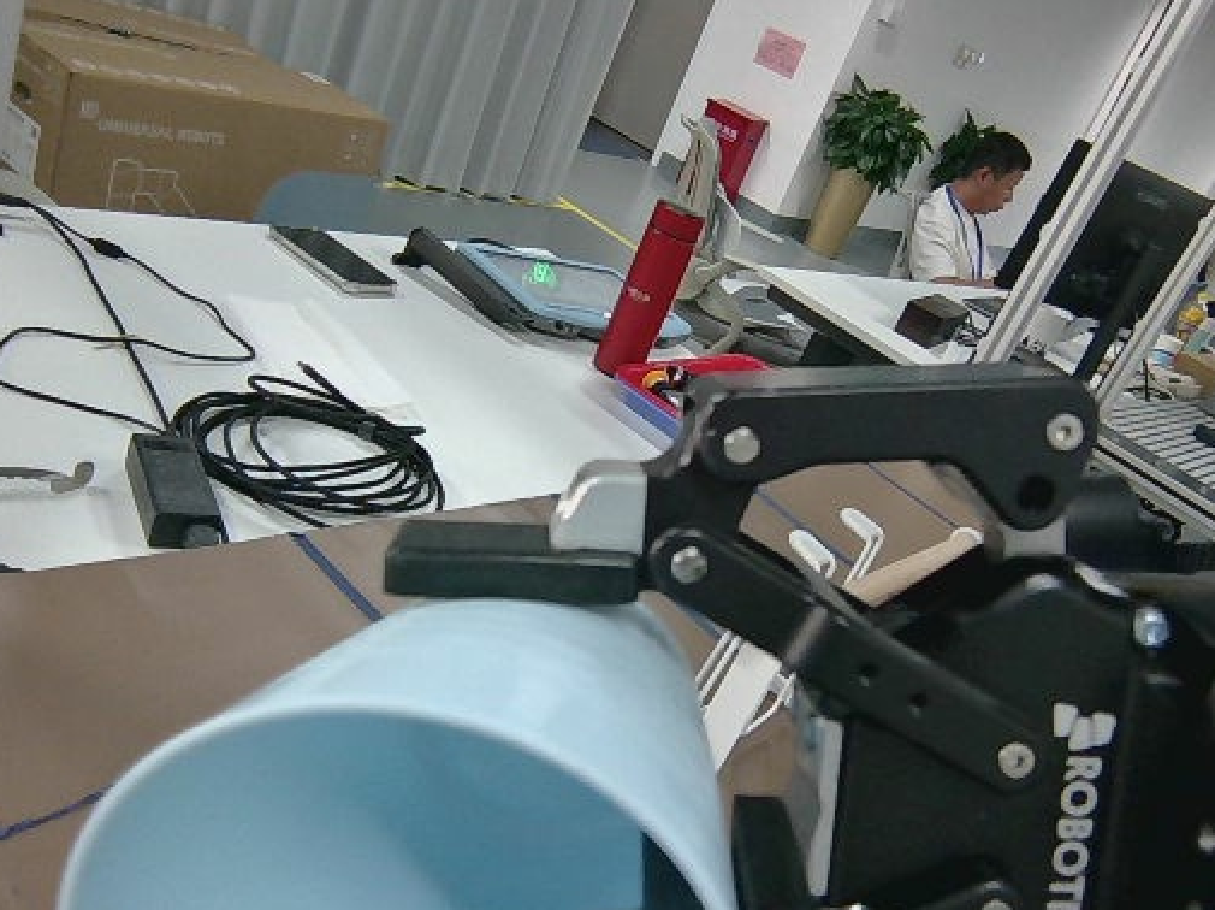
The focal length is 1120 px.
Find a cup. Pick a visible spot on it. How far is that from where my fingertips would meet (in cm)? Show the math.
Where the fingertips would meet: pixel (730, 862), depth ≈ 16.0 cm
Cup: pixel (422, 795), depth ≈ 18.1 cm
Ahead = object depth - fingertip depth = 18.1 - 16.0 = 2.1 cm
Right of the fingertips ≈ -4.8 cm
Down from the fingertips ≈ -0.3 cm
Straight-line distance = √(ahead² + right² + down²) = √(2.1² + (-4.8)² + (-0.3)²) = 5.2 cm
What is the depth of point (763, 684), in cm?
51.3
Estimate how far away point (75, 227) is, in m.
1.168
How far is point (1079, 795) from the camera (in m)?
0.174
